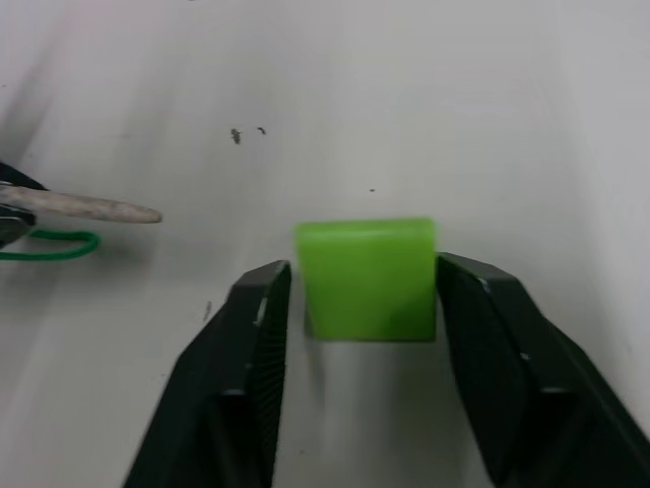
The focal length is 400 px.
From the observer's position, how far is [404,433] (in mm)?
87

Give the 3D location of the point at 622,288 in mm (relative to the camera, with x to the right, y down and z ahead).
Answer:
(68, 11, 90)

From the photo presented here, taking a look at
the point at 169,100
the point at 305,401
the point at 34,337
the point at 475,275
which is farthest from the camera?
the point at 169,100

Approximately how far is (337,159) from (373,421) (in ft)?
0.233

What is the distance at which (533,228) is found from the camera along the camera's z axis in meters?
0.100

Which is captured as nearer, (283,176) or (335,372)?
(335,372)

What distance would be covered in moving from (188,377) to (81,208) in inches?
1.97

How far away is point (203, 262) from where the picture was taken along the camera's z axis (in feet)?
0.369

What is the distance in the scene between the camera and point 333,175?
0.380 ft

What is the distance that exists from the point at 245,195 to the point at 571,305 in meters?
0.090

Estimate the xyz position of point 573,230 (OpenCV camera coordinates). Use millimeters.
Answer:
(61, -3, 98)

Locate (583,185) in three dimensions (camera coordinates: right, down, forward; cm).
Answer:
(6.6, -1.4, 10.1)

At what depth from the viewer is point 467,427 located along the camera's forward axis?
0.278 ft

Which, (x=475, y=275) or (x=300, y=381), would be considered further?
(x=300, y=381)

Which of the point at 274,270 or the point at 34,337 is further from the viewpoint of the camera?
the point at 34,337

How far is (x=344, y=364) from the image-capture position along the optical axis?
0.098 meters

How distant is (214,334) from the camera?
0.067 metres

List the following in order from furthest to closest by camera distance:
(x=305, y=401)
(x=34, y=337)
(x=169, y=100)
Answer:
(x=169, y=100) > (x=34, y=337) > (x=305, y=401)

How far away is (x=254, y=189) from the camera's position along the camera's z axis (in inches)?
4.72

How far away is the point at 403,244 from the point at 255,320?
0.036 meters

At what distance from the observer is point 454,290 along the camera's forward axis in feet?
0.268

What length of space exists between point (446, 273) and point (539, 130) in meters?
0.056

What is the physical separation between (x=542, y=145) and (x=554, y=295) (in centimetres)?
4.2
